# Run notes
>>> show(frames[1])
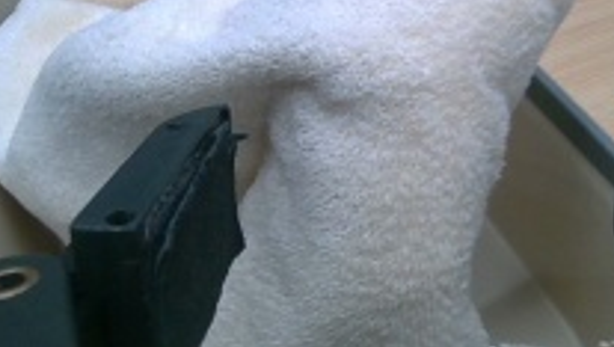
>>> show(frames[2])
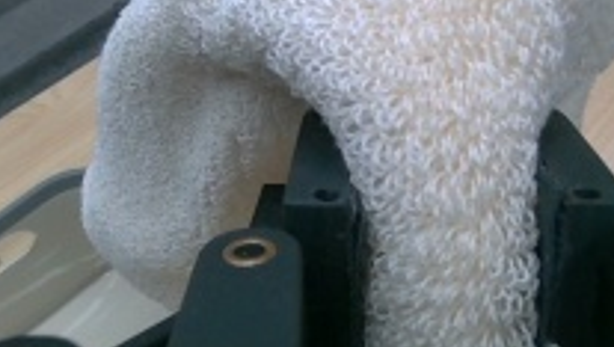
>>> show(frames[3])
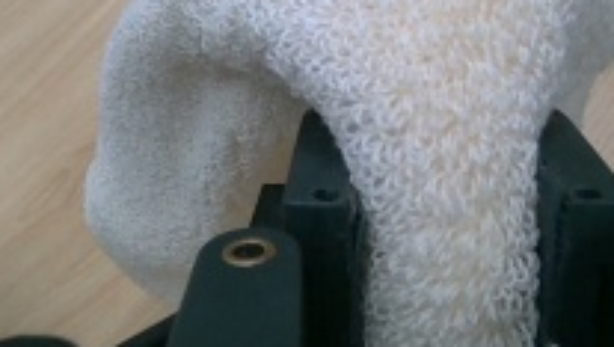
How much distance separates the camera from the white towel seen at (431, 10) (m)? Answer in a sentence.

From the lens, the white towel seen at (431, 10) is about 0.085 m away.

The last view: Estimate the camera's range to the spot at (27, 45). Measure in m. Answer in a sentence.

From the lens, the spot at (27, 45) is about 0.419 m away.

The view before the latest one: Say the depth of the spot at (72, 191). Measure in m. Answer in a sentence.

The range from the camera to the spot at (72, 191) is 0.373 m.

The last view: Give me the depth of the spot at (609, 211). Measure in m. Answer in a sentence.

The z-distance from the camera to the spot at (609, 211) is 0.074 m.

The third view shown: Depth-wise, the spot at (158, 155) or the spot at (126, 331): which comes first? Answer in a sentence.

Looking at the spot at (158, 155) and the spot at (126, 331), the camera sits closer to the spot at (158, 155).

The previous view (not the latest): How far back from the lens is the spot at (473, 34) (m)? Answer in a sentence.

The spot at (473, 34) appears at a camera distance of 0.083 m.

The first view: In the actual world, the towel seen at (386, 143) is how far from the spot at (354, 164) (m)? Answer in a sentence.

The towel seen at (386, 143) and the spot at (354, 164) are 0.008 m apart.

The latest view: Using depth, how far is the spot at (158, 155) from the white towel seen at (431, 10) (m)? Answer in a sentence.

distance from the spot at (158, 155) to the white towel seen at (431, 10) is roughly 0.071 m

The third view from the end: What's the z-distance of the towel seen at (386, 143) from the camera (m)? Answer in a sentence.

Along the camera's viewing axis, the towel seen at (386, 143) is 0.136 m out.

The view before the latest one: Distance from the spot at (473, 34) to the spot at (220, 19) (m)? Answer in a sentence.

The Euclidean distance from the spot at (220, 19) to the spot at (473, 34) measures 0.036 m.

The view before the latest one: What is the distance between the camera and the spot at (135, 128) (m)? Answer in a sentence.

By my estimate, the spot at (135, 128) is 0.129 m from the camera.

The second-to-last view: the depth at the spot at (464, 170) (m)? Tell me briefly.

The spot at (464, 170) sits 0.080 m from the camera.

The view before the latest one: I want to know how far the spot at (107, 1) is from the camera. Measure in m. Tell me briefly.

The depth of the spot at (107, 1) is 1.527 m.

